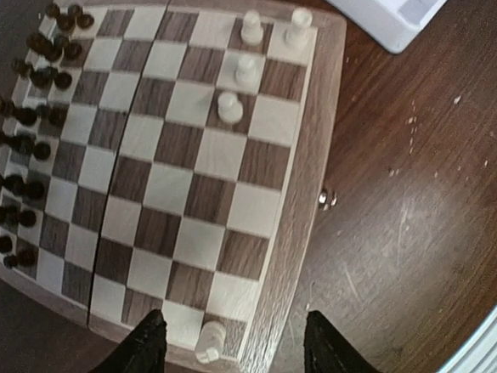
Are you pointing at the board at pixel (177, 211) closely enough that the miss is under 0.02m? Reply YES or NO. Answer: NO
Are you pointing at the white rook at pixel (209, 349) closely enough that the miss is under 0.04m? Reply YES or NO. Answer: NO
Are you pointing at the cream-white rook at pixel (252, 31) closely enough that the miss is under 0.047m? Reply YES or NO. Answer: NO
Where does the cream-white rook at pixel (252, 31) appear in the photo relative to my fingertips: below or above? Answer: above
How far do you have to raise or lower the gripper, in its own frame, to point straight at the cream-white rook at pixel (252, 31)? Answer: 0.105m up
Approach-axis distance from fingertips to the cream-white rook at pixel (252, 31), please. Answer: approx. 0.145m
